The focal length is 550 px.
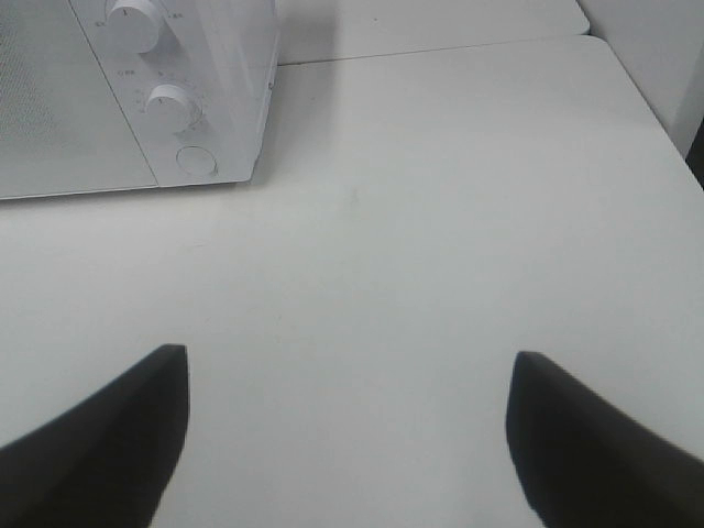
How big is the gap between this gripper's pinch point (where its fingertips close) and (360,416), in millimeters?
266

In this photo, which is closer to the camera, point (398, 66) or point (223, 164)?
point (223, 164)

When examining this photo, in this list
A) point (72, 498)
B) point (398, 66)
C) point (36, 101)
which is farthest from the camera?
point (398, 66)

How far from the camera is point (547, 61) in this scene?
630mm

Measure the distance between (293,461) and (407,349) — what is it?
0.11 meters

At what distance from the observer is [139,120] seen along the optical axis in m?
0.48

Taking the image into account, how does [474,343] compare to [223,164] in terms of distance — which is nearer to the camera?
[474,343]

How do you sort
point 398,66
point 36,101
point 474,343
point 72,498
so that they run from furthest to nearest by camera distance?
1. point 398,66
2. point 36,101
3. point 474,343
4. point 72,498

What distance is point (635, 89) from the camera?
576mm

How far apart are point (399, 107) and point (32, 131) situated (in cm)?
35.9

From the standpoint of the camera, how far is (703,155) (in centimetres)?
51.7

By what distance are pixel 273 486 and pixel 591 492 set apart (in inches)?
11.70

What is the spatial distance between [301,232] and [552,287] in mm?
217

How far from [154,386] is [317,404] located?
0.979 feet

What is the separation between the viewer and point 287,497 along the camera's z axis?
0.34 m

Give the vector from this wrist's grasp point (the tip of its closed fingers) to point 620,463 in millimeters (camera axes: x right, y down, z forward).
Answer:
(39, 1, -40)

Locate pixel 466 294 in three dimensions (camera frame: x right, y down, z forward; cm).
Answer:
(8.9, 3.9, 42.9)

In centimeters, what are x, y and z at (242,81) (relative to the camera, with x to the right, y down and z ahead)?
(-10.2, -15.2, 51.5)

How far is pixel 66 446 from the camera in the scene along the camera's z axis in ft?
0.25

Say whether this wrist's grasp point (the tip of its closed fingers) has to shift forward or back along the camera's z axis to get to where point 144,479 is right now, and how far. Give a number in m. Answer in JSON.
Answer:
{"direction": "back", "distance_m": 0.025}

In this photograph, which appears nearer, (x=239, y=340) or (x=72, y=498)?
(x=72, y=498)

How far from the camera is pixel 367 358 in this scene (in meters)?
0.40

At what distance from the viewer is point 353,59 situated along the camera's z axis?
27.11 inches

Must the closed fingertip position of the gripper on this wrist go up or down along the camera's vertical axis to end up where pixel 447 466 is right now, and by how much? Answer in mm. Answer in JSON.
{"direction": "down", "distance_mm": 107}

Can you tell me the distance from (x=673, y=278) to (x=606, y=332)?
2.95 inches

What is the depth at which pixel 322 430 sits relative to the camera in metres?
0.37

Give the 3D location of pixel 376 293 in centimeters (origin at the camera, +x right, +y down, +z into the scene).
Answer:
(1.9, 3.9, 44.0)
